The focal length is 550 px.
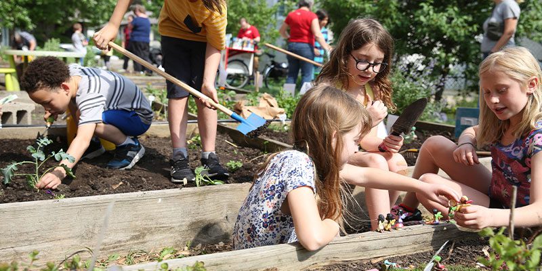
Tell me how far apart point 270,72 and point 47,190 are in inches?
469

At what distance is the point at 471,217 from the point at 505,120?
71cm

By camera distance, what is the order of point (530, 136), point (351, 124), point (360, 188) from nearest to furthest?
1. point (351, 124)
2. point (530, 136)
3. point (360, 188)

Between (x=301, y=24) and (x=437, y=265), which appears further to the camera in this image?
(x=301, y=24)

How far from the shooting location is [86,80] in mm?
3545

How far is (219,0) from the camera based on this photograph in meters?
3.31

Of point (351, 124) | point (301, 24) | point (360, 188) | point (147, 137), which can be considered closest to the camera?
point (351, 124)

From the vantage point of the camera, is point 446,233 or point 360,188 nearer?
point 446,233

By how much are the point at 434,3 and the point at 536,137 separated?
7475 mm

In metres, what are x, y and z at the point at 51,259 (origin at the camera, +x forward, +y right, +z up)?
(2.39, -0.95, -0.53)

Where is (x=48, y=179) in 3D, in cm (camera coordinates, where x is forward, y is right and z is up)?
(293, -118, -23)

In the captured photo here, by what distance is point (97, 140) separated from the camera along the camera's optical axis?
4.03 meters

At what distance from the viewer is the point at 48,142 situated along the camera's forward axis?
3090 millimetres

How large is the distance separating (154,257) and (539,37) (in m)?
8.92

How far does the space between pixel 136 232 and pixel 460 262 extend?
1.47 meters

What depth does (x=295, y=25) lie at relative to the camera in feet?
27.5

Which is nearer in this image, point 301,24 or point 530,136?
point 530,136

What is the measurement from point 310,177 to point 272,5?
19300 millimetres

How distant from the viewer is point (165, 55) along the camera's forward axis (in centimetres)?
357

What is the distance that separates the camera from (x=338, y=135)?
216 centimetres

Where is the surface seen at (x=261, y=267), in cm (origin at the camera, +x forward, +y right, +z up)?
(202, -3, -48)

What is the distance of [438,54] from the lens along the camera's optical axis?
927cm

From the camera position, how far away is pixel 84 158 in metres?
3.81
